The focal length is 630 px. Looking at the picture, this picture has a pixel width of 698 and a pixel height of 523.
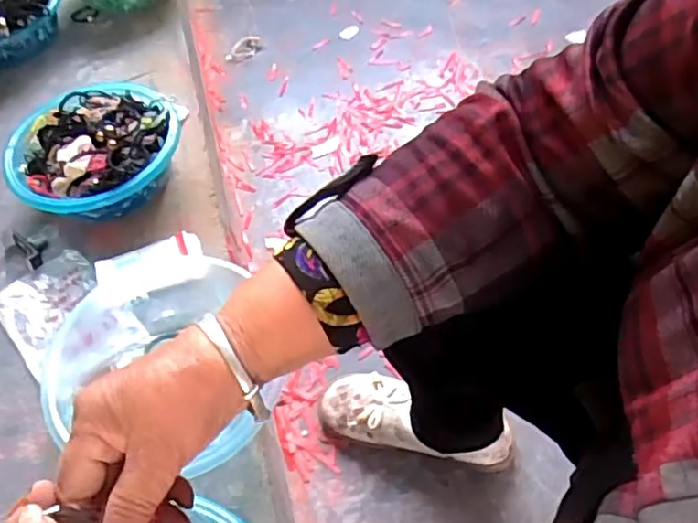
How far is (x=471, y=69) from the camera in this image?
49.15 inches

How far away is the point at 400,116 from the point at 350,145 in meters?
0.121

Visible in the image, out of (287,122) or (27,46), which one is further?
(287,122)

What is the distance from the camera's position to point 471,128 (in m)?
0.346

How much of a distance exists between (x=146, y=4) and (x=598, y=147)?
102.3cm

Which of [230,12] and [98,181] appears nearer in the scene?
[98,181]

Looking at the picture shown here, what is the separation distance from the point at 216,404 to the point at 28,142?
67.1 cm

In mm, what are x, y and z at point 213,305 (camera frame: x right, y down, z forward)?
(-158, 50, 721)

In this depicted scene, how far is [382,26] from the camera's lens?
4.413 ft

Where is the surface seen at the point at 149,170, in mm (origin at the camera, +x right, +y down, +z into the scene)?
(-249, -114, 764)

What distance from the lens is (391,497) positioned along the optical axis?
30.68 inches

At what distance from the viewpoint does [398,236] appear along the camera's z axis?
330 mm

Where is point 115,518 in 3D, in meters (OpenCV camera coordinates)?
(-0.108, 0.118, 0.290)

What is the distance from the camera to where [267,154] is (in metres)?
1.142

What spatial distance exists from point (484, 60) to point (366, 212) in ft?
3.456

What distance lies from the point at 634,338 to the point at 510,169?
0.340 feet

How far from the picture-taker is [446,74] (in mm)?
1246

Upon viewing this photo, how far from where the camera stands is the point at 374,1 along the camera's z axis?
1418mm

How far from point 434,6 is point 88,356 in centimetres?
109.5

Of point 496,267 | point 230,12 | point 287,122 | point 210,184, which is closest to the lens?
point 496,267

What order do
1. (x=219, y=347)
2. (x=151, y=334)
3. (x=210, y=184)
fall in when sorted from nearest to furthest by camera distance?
(x=219, y=347)
(x=151, y=334)
(x=210, y=184)

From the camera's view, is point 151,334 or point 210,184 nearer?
point 151,334

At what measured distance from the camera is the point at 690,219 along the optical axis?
0.903 ft
